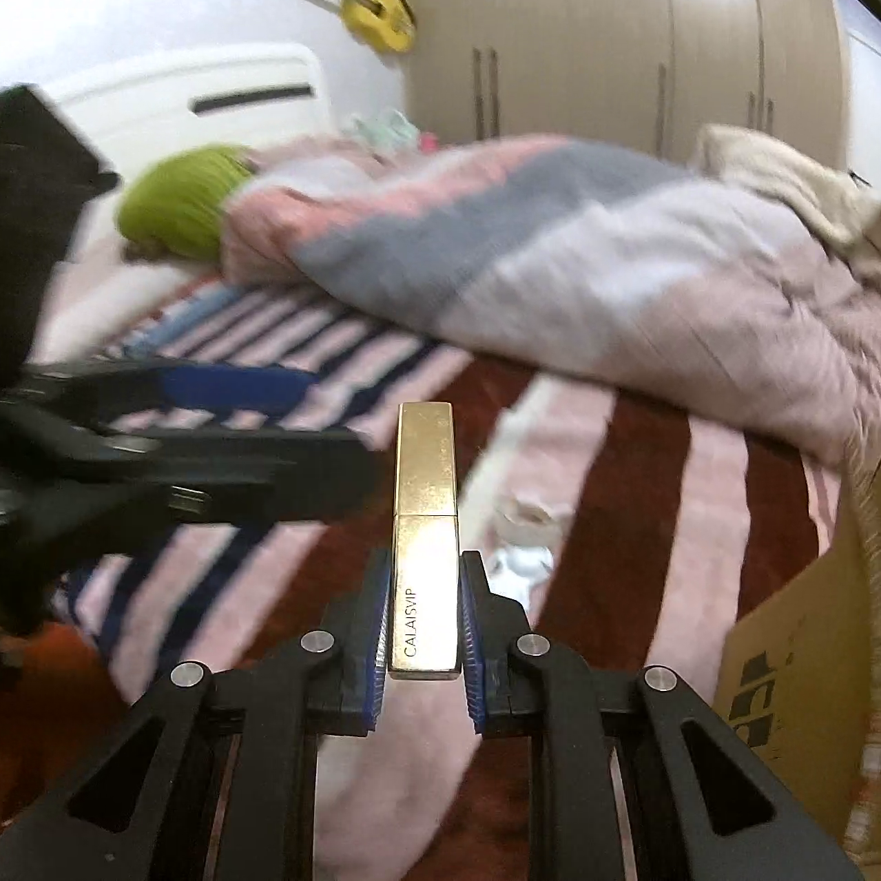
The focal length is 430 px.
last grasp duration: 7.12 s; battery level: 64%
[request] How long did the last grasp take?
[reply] The last grasp took 7.12 s.
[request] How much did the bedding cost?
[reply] I can't tell the price of the bedding from a photo.
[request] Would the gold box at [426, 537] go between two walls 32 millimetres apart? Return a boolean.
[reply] True
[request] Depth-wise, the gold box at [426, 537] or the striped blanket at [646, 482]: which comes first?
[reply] The gold box
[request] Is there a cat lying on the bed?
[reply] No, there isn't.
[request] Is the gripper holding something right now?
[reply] Yes, it is.
